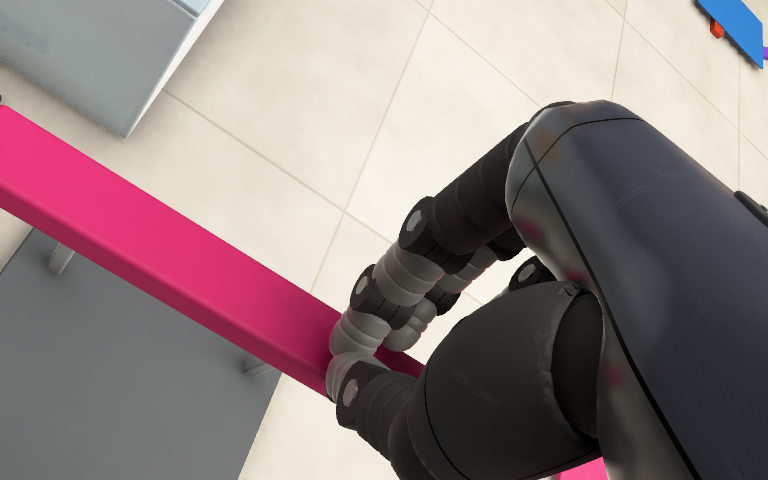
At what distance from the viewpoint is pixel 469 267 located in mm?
194

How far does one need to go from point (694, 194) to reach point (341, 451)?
465 millimetres

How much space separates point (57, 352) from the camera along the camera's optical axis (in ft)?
1.38

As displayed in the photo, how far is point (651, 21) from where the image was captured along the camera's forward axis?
1080 millimetres

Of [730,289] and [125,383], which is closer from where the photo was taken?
[730,289]

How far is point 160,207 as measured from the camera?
0.634 feet

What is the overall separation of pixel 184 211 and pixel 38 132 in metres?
0.34

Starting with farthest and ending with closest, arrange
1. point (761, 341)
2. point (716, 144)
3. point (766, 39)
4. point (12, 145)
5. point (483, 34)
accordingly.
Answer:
point (766, 39) → point (716, 144) → point (483, 34) → point (12, 145) → point (761, 341)

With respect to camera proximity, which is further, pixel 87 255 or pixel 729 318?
pixel 87 255

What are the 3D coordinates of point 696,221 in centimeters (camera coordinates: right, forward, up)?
(4.4, 9.4, 0.3)

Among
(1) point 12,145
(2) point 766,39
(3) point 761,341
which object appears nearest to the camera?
(3) point 761,341

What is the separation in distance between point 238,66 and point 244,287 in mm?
437

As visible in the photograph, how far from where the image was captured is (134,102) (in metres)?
0.46

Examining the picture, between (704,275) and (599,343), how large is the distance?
0.057 feet

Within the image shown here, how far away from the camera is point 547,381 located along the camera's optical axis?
0.10 m

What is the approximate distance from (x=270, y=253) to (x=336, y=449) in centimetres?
16.5

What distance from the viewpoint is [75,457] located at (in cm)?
40.7

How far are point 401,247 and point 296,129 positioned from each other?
1.472 ft

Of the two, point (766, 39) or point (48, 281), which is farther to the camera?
point (766, 39)

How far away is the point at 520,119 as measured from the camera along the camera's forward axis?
0.80 metres

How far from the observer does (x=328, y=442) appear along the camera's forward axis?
521 millimetres

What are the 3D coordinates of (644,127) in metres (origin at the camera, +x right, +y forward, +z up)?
(0.048, 0.122, 0.021)

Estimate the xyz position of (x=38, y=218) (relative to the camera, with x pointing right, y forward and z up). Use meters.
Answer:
(-0.092, 0.176, 0.006)
